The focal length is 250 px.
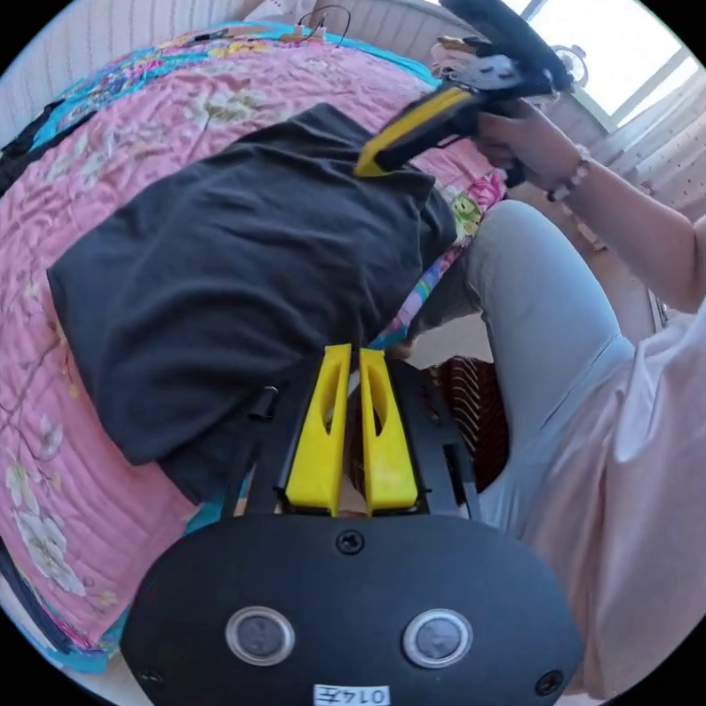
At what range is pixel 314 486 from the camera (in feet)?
0.208

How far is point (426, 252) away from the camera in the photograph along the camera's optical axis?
30.7cm

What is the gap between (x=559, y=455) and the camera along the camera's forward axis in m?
0.171

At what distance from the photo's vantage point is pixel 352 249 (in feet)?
0.842

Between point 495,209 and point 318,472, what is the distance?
1.628ft

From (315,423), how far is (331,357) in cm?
3.8

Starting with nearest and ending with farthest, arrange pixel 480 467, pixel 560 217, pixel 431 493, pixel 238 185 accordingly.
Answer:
pixel 431 493 → pixel 238 185 → pixel 480 467 → pixel 560 217

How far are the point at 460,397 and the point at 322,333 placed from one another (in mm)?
213

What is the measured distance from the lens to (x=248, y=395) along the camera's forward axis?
8.11 inches

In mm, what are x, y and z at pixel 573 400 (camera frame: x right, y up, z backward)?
(234, -54, -199)

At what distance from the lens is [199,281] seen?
0.664 ft

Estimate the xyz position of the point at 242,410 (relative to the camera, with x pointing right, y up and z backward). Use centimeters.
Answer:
(-9.6, -5.0, -20.3)

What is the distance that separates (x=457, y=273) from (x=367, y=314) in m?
0.281

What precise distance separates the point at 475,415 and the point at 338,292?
24.4 centimetres

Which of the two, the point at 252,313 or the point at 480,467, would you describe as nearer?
the point at 252,313

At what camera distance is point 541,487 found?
0.556 feet

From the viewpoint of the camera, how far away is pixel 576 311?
226 mm

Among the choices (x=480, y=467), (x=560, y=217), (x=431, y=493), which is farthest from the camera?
(x=560, y=217)

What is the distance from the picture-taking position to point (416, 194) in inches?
11.74

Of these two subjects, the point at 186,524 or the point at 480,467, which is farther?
the point at 480,467

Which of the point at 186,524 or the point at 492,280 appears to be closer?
the point at 186,524

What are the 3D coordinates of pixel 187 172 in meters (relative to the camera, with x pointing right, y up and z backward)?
(-0.215, 0.227, -0.226)

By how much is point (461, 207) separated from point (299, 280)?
332mm
